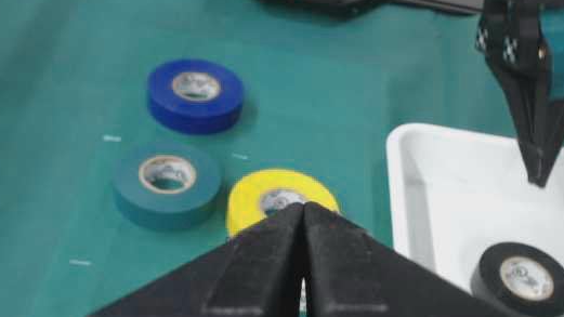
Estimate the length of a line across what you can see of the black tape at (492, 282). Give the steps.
Physical span ≈ 6.4 cm
Edge pixels: (485, 250), (561, 316)
Span in pixels = √((561 - 485)² + (316 - 250)²) = 101 px
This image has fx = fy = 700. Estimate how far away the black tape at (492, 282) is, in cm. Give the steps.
Depth = focal length × physical span / span in pixels = 700 × 6.4 / 101 = 44.4 cm
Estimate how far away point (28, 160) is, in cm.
47.7
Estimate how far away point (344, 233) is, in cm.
10.1
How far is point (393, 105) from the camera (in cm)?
62.0
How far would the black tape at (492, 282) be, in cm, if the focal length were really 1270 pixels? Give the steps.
Depth = focal length × physical span / span in pixels = 1270 × 6.4 / 101 = 80.5 cm
